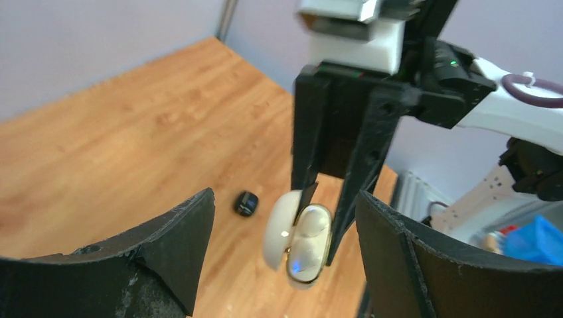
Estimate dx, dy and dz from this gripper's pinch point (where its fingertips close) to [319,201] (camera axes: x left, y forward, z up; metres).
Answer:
(-0.079, 0.524, -0.075)

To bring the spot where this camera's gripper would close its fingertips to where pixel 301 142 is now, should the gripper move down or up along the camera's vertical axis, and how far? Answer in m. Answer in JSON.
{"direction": "up", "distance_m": 0.031}

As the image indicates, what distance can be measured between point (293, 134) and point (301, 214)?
54 millimetres

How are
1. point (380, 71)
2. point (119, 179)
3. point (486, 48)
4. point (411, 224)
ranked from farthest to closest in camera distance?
point (486, 48), point (119, 179), point (380, 71), point (411, 224)

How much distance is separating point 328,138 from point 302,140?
2.9 cm

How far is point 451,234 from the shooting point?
1.743 feet

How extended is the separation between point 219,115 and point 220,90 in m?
0.09

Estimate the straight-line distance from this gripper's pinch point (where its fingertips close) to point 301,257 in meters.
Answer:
0.04

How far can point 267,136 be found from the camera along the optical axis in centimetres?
72.4

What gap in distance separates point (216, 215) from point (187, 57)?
1.512 feet

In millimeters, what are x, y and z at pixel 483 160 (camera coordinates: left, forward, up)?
(-542, 782, 2)

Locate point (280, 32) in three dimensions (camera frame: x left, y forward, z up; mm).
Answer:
(18, 825, 374)

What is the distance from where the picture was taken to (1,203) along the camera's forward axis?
41.2 centimetres

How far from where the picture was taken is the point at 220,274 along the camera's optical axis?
0.48 meters

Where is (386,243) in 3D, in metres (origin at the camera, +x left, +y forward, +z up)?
(-0.035, 0.101, -0.029)

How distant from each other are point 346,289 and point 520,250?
1.981 feet

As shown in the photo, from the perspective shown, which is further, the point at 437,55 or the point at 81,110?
the point at 81,110

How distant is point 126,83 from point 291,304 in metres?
0.57

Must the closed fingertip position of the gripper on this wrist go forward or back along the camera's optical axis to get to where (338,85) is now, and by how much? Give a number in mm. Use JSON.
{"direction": "forward", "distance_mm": 37}

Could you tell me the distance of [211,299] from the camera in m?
0.46

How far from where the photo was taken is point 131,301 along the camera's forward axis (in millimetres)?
69

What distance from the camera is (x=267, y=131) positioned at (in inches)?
29.01

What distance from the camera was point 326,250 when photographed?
17.6cm

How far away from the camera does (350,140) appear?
21.2 centimetres

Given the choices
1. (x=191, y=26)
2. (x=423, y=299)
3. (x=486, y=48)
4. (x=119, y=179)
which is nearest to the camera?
(x=423, y=299)

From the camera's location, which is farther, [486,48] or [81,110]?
[486,48]

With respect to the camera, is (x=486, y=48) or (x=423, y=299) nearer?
(x=423, y=299)
